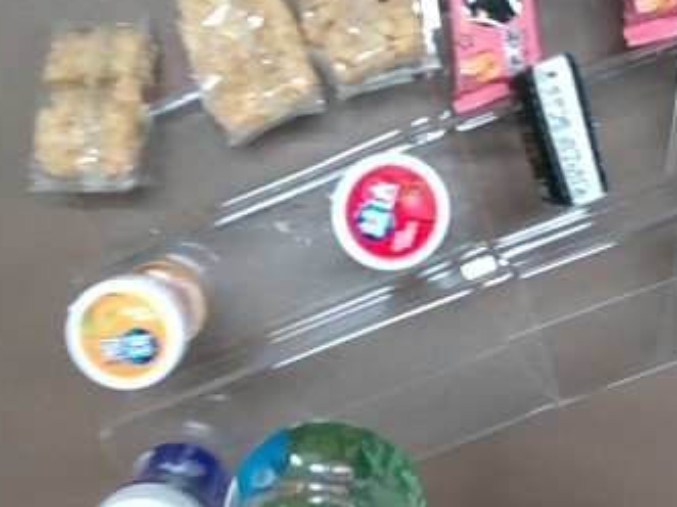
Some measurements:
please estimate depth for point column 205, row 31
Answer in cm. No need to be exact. approx. 51 cm
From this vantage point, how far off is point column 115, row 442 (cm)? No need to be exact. approx. 56 cm
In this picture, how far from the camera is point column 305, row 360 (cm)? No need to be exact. approx. 55 cm
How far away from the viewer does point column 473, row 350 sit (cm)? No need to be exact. approx. 55 cm
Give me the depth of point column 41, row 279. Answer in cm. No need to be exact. approx. 55 cm
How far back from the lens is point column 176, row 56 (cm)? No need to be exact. approx. 54 cm
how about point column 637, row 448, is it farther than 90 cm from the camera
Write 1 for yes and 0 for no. 0
